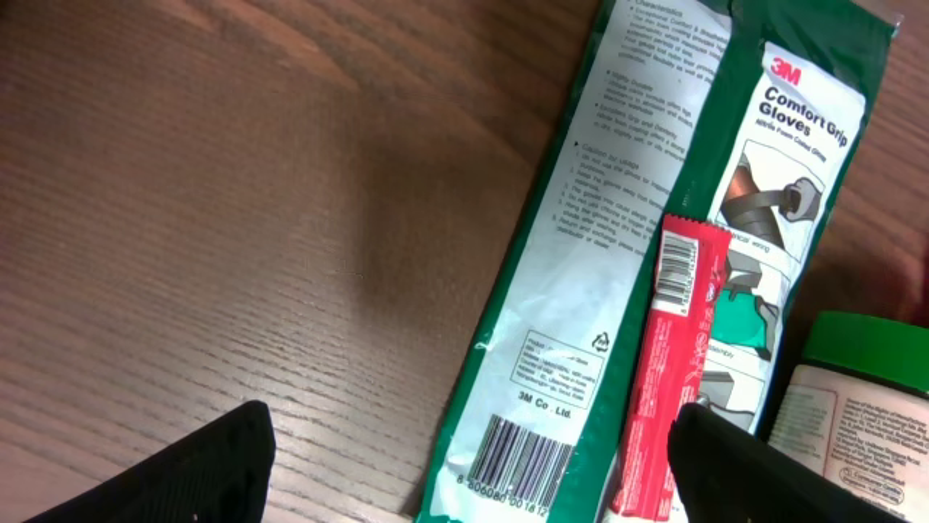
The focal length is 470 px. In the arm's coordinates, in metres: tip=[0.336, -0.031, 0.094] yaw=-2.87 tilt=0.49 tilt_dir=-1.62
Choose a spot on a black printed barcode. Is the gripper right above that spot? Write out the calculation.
Black printed barcode: at (520, 462)
Going straight down, the gripper lands at: (424, 342)
Gap right in the picture ≈ 0.039 m
Gap up in the picture ≈ -0.048 m
Picture right, in the arm's axes = (cos(yaw), sin(yaw)) = (cos(-2.87), sin(-2.87)) = (-0.963, -0.268)
Picture up, in the arm's axes = (-sin(yaw), cos(yaw)) = (0.268, -0.963)
Move = gap right × picture right + gap up × picture up = 0.039 × (-0.963, -0.268) + (-0.048) × (0.268, -0.963) = (-0.050, 0.036) m
New position = tip + move = (0.336, -0.031) + (-0.050, 0.036) = (0.286, 0.005) m
Distance to move = √((-0.050)² + 0.036²) = 0.062 m
Lined up (within 0.02 m)? 0.062 ≥ 0.02, so no
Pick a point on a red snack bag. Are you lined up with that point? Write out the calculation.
Red snack bag: at (694, 241)
Going straight down, the gripper lands at: (424, 342)
Gap right in the picture ≈ 0.111 m
Gap up in the picture ≈ 0.043 m
Picture right, in the arm's axes = (cos(yaw), sin(yaw)) = (cos(-2.87), sin(-2.87)) = (-0.963, -0.268)
Picture up, in the arm's axes = (-sin(yaw), cos(yaw)) = (0.268, -0.963)
Move = gap right × picture right + gap up × picture up = 0.111 × (-0.963, -0.268) + 0.043 × (0.268, -0.963) = (-0.095, -0.071) m
New position = tip + move = (0.336, -0.031) + (-0.095, -0.071) = (0.241, -0.102) m
Distance to move = √((-0.095)² + (-0.071)²) = 0.119 m
Lined up (within 0.02 m)? 0.119 ≥ 0.02, so no
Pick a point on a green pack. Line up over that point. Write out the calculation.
Green pack: at (720, 103)
Going straight down, the gripper lands at: (424, 342)
Gap right in the picture ≈ 0.124 m
Gap up in the picture ≈ 0.102 m
Picture right, in the arm's axes = (cos(yaw), sin(yaw)) = (cos(-2.87), sin(-2.87)) = (-0.963, -0.268)
Picture up, in the arm's axes = (-sin(yaw), cos(yaw)) = (0.268, -0.963)
Move = gap right × picture right + gap up × picture up = 0.124 × (-0.963, -0.268) + 0.102 × (0.268, -0.963) = (-0.092, -0.131) m
New position = tip + move = (0.336, -0.031) + (-0.092, -0.131) = (0.244, -0.162) m
Distance to move = √((-0.092)² + (-0.131)²) = 0.160 m
Lined up already (within 0.02 m)? 0.160 ≥ 0.02, so no
